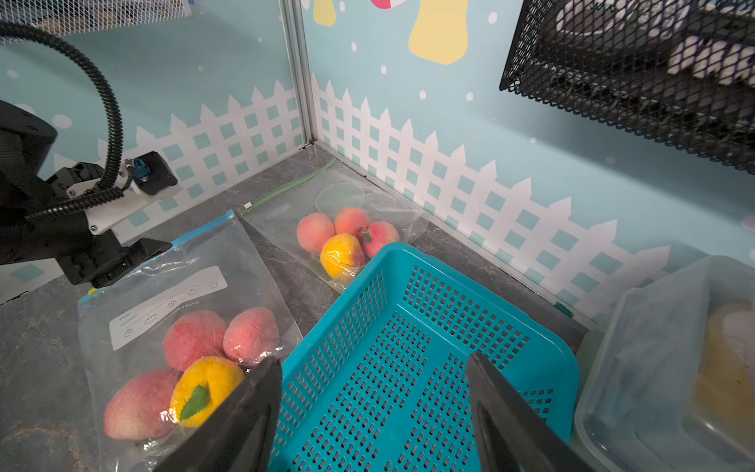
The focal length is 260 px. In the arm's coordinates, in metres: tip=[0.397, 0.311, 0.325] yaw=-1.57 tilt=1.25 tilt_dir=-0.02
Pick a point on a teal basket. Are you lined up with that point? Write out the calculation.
Teal basket: at (376, 400)
Where the gripper would land if lowered straight down: (361, 470)
Error right in the picture ≈ 0.017 m
Error up in the picture ≈ 0.067 m
Picture right, in the arm's axes = (cos(yaw), sin(yaw)) = (cos(-1.57), sin(-1.57)) = (0.001, -1.000)
Picture up, in the arm's axes = (-sin(yaw), cos(yaw)) = (1.000, 0.001)
Move = error right · picture right + error up · picture up = 0.017 · (0.001, -1.000) + 0.067 · (1.000, 0.001) = (0.067, -0.017) m
New position = tip + move = (0.397, 0.311) + (0.067, -0.017) = (0.464, 0.294) m
Distance to move = √(0.067² + (-0.017)²) = 0.069 m
Lined up (within 0.02 m)? 0.069 ≥ 0.02, so no
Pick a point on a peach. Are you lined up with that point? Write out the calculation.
Peach: at (195, 335)
Where the gripper would land if lowered straight down: (361, 470)
Error right in the picture ≈ -0.231 m
Error up in the picture ≈ 0.124 m
Picture right, in the arm's axes = (cos(yaw), sin(yaw)) = (cos(-1.57), sin(-1.57)) = (0.001, -1.000)
Picture up, in the arm's axes = (-sin(yaw), cos(yaw)) = (1.000, 0.001)
Move = error right · picture right + error up · picture up = -0.231 · (0.001, -1.000) + 0.124 · (1.000, 0.001) = (0.124, 0.231) m
New position = tip + move = (0.397, 0.311) + (0.124, 0.231) = (0.521, 0.542) m
Distance to move = √(0.124² + 0.231²) = 0.262 m
Lined up (within 0.02 m)? 0.262 ≥ 0.02, so no
